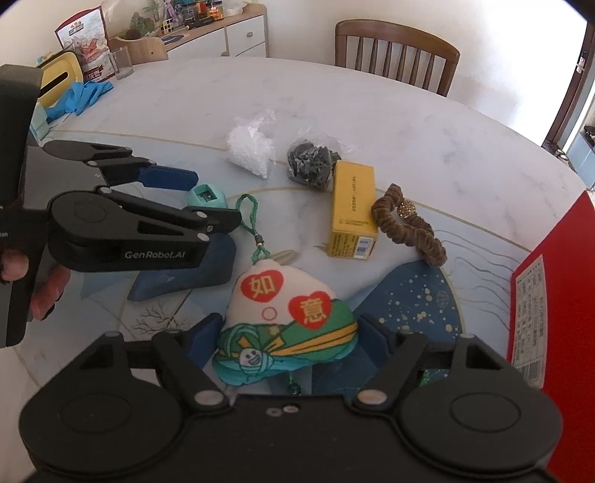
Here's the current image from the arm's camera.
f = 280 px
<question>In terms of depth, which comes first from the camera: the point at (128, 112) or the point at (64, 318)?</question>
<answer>The point at (64, 318)</answer>
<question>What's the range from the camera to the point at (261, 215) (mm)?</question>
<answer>222 mm</answer>
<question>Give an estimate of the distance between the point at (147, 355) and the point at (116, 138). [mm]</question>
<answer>369 mm</answer>
